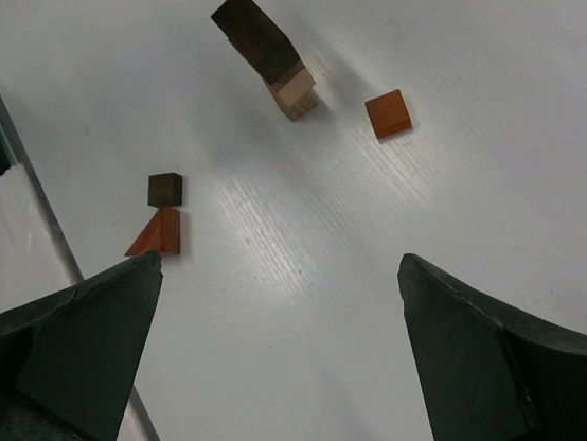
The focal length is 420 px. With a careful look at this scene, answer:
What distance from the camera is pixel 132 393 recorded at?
393 mm

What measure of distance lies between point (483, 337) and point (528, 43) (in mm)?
322

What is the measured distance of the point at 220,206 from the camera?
1.275ft

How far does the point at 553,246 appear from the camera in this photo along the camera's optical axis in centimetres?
29.7

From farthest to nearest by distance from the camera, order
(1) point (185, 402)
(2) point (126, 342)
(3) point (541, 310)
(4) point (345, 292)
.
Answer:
(1) point (185, 402)
(4) point (345, 292)
(3) point (541, 310)
(2) point (126, 342)

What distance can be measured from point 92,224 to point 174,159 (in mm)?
115

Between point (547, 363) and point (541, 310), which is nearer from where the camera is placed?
point (547, 363)

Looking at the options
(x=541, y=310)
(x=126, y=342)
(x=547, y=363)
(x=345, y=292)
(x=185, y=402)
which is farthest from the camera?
(x=185, y=402)

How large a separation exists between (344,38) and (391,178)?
0.450 ft

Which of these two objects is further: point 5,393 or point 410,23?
point 410,23

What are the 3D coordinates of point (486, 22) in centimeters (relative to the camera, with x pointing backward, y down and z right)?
(-33.2, -16.1, 15.7)

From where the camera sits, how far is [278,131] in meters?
0.380

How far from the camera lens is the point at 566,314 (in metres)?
0.289

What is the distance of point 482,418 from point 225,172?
1.103 feet

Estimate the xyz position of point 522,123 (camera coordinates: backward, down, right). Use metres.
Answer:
(-0.314, -0.074, 0.175)

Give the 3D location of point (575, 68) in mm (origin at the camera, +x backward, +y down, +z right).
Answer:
(-306, -114, 212)

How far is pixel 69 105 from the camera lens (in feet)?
1.547

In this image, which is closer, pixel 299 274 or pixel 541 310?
pixel 541 310

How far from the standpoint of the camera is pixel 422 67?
34.4 centimetres

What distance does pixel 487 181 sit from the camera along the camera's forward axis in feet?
1.038

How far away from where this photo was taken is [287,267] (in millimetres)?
360

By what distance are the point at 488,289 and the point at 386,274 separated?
0.075 metres

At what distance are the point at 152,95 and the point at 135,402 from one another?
0.303 metres
